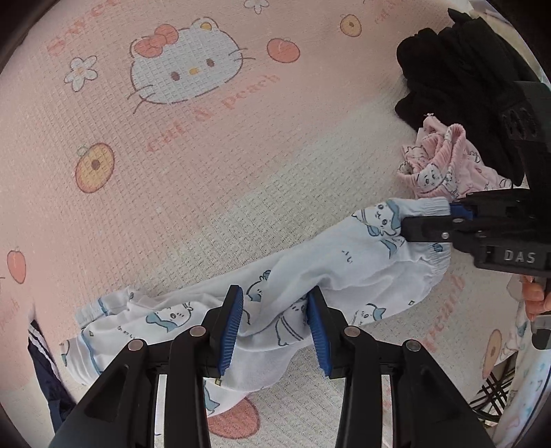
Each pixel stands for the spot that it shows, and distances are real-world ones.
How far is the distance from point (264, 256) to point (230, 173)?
8.5cm

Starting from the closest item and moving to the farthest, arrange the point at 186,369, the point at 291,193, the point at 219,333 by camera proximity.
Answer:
the point at 186,369, the point at 219,333, the point at 291,193

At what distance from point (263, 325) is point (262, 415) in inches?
3.93

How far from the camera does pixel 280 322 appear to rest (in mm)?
107

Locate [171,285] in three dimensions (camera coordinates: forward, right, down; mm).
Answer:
(156, -84, 43)

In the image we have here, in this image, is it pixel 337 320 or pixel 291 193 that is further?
pixel 291 193

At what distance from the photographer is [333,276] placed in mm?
111

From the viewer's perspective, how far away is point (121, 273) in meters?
0.16

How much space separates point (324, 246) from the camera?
4.51 inches

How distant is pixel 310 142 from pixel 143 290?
0.22 meters

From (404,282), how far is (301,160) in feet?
0.47

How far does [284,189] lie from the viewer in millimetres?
187

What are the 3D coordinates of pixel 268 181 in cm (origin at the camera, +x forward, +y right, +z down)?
(19.0, -0.5, -4.8)

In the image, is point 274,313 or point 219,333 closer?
point 219,333

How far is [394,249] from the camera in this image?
0.12 m

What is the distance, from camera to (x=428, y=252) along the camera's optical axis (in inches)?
4.91

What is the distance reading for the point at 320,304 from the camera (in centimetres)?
9.6

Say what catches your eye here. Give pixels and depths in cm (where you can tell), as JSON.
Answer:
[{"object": "pale blue trousers", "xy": [310, 276], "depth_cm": 10.9}, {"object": "black garment", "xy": [465, 69]}, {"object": "cuffs", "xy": [90, 310]}, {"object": "bed cover", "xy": [207, 165]}]
